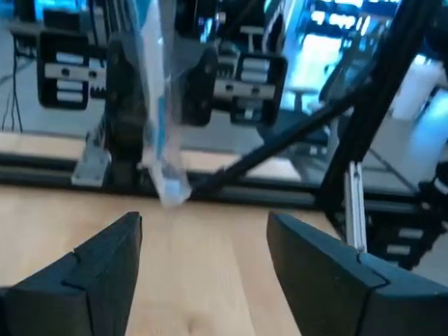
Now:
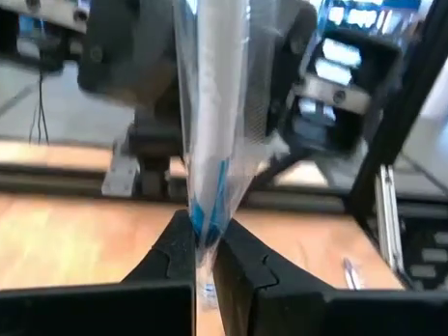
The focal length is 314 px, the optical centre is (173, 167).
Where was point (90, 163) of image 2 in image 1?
[62, 152]
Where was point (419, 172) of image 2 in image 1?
[388, 170]
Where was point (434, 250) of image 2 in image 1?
[398, 245]
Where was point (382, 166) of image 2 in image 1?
[352, 163]
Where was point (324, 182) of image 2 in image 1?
[297, 178]
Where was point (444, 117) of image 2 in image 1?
[415, 119]
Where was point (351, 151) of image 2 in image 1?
moved
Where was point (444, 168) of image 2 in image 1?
[412, 167]
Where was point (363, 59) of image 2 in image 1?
moved
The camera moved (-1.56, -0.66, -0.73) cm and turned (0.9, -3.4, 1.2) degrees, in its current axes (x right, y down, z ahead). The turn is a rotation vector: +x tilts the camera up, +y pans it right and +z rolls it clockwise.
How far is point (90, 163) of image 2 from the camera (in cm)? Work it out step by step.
Match in image 1: (62, 152)
Lens distortion: small
Corrected for the turn = (62, 152) rotated by (-0.9, 3.4, -1.2) degrees = (82, 159)
Parallax in x = 82 - 90 = -8 px, too small to triangulate
Estimated depth ≈ 61.7 cm
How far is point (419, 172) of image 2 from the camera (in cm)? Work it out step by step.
Match in image 1: (388, 170)
Lens distortion: small
Corrected for the turn = (388, 170) rotated by (-0.9, 3.4, -1.2) degrees = (417, 170)
Parallax in x = 417 - 419 = -2 px, too small to triangulate
Estimated depth ≈ 240.6 cm
